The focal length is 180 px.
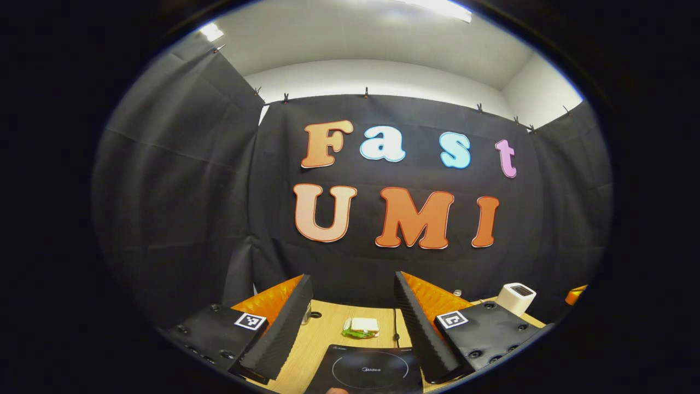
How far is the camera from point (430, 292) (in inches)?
3.87

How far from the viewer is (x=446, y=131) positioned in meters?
0.74

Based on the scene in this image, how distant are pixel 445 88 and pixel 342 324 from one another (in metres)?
1.69

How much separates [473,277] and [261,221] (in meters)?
1.15

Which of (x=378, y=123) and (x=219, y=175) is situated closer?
(x=219, y=175)

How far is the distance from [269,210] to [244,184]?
223mm

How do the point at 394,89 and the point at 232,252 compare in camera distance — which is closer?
the point at 232,252

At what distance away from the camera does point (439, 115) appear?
758mm

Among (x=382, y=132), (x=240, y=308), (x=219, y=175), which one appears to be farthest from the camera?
(x=382, y=132)

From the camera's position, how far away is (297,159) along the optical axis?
2.994 feet

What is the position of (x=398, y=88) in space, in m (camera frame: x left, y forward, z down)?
(-0.319, 0.902, -0.814)

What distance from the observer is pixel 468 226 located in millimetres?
656

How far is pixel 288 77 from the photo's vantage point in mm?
1042

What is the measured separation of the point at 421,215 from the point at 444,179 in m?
0.22

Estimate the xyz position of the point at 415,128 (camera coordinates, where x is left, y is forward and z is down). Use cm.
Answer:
(-33.3, 77.9, -39.7)

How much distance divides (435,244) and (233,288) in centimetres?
100.0

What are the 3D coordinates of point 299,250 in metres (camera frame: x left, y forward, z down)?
(0.259, 0.840, 0.309)

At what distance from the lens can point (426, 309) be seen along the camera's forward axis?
0.08m

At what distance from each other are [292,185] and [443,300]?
90.9 centimetres

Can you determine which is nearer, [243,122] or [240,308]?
[240,308]

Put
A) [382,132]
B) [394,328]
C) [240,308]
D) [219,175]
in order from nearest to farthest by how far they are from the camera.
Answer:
[240,308] → [394,328] → [219,175] → [382,132]

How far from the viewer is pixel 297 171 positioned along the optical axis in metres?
0.90

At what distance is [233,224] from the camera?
28.80 inches
